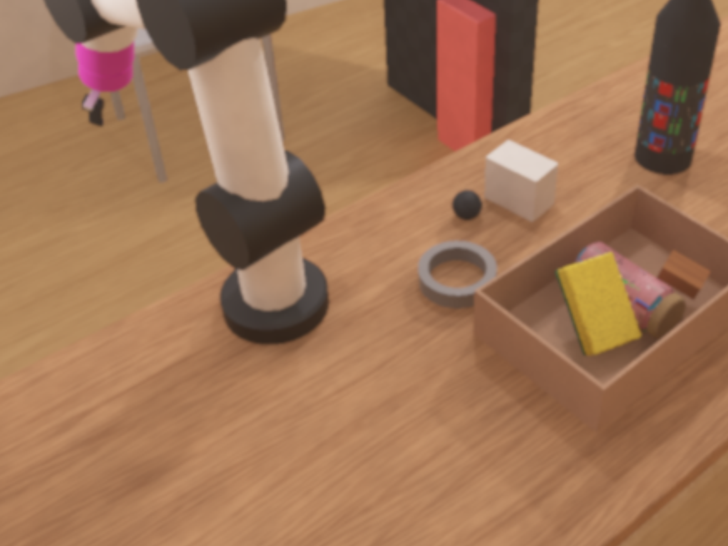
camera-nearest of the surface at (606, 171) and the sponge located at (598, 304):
the sponge located at (598, 304)
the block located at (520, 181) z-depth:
1.29 m
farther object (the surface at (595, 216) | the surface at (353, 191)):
the surface at (353, 191)
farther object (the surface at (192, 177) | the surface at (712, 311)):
the surface at (192, 177)
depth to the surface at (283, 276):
1.14 m
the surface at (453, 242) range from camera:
1.26 m
